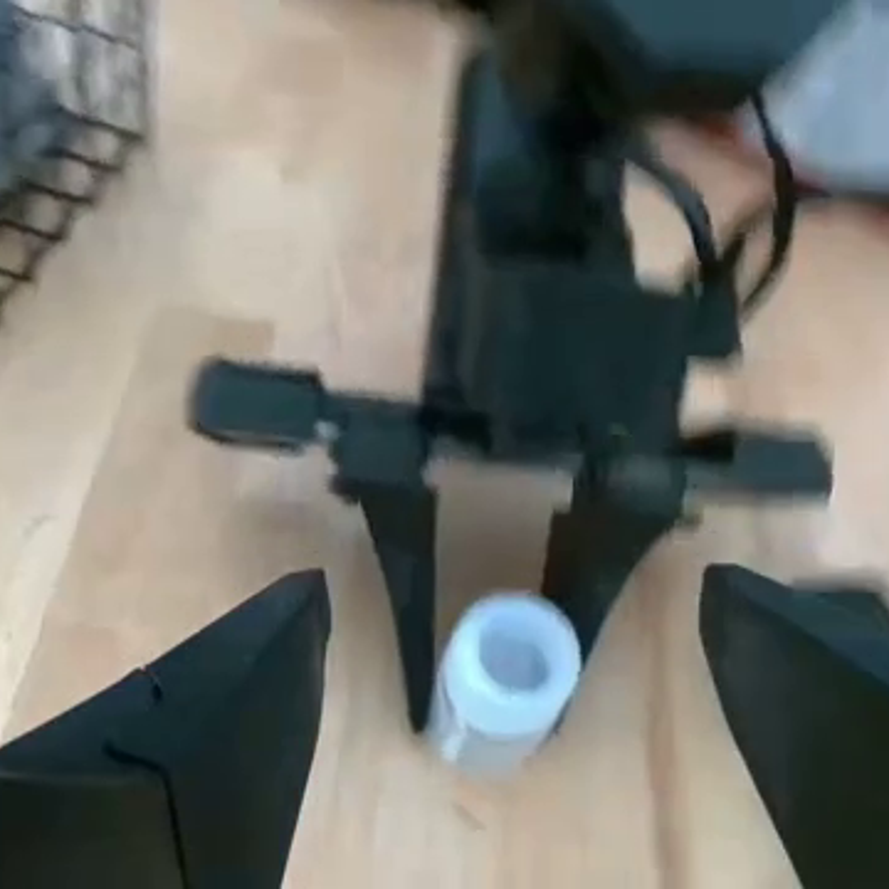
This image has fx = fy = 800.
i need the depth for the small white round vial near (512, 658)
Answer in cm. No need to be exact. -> 19 centimetres
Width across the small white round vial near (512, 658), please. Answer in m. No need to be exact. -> 0.03 metres
